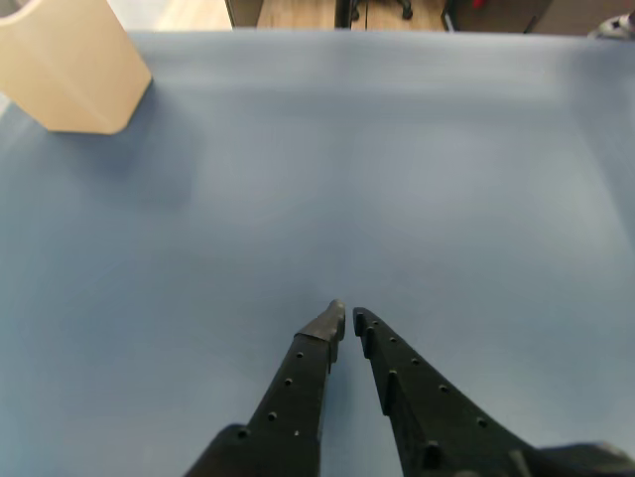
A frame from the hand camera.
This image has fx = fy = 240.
In this image, the depth of the cloth at (x=397, y=179) is roughly two hundred nine millimetres.
In this image, the depth of the surface at (x=443, y=141) is roughly two hundred twenty-three millimetres.
In this image, the depth of the surface at (x=171, y=428) is roughly one hundred forty-seven millimetres.
In this image, the depth of the surface at (x=398, y=258) is roughly one hundred eighty-three millimetres.
In this image, the depth of the surface at (x=32, y=409) is roughly one hundred fifty-two millimetres.
